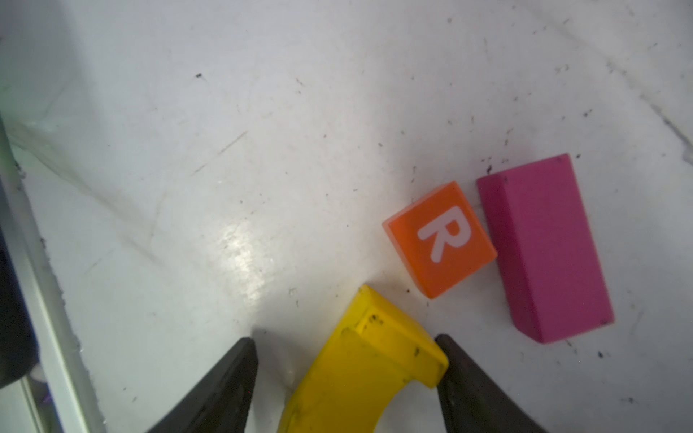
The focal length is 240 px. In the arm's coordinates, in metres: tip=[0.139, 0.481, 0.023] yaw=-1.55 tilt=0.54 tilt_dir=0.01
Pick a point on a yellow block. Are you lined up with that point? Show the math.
Yellow block: at (367, 359)
Where the gripper would land: (339, 348)
Gap right in the image ≈ 0.009 m
Gap up in the image ≈ 0.004 m
Image right, in the arm's axes = (cos(yaw), sin(yaw)) = (cos(-1.55), sin(-1.55)) = (0.021, -1.000)
Image up, in the arm's axes = (-sin(yaw), cos(yaw)) = (1.000, 0.021)
Move = gap right * image right + gap up * image up = 0.009 * (0.021, -1.000) + 0.004 * (1.000, 0.021) = (0.004, -0.009) m
Target = tip + move = (0.139, 0.481) + (0.004, -0.009) = (0.143, 0.472) m
Length of the move = sqrt(0.004^2 + (-0.009)^2) = 0.010 m
Lined up (within 0.02 m)? 0.010 < 0.02, so yes
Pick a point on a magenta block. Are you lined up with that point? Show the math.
Magenta block: at (543, 246)
Where the gripper would land: (339, 348)
Gap right in the image ≈ 0.073 m
Gap up in the image ≈ 0.037 m
Image right, in the arm's axes = (cos(yaw), sin(yaw)) = (cos(-1.55), sin(-1.55)) = (0.021, -1.000)
Image up, in the arm's axes = (-sin(yaw), cos(yaw)) = (1.000, 0.021)
Move = gap right * image right + gap up * image up = 0.073 * (0.021, -1.000) + 0.037 * (1.000, 0.021) = (0.039, -0.072) m
Target = tip + move = (0.139, 0.481) + (0.039, -0.072) = (0.178, 0.409) m
Length of the move = sqrt(0.039^2 + (-0.072)^2) = 0.082 m
Lined up (within 0.02 m)? 0.082 >= 0.02, so no
